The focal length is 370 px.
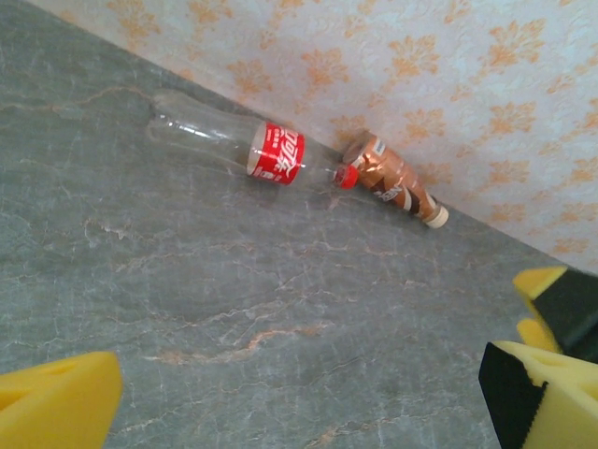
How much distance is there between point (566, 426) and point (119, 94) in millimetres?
452

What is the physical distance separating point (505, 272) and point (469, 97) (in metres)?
0.292

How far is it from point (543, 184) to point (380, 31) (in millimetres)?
318

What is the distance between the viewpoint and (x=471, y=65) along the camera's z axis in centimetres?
38.0

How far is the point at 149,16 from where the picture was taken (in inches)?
15.84

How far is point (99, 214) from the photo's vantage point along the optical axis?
1.125 feet

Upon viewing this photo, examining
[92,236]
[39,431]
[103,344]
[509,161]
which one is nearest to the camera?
[39,431]

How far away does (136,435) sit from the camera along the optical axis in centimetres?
28.8

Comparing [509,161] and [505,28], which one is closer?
[505,28]

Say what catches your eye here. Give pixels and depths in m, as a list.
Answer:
- cream cap [437, 218]: 0.501 m

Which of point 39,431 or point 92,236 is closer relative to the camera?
point 39,431

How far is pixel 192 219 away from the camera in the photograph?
14.99 inches

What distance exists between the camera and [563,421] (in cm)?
6.4

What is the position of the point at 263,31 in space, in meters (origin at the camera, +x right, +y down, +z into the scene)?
(-0.034, -0.208, 0.392)

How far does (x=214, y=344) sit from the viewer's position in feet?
1.116

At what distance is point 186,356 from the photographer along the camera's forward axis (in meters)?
0.326

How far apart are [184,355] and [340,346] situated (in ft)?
0.534

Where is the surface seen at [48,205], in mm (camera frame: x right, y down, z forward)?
(-221, -18, 327)
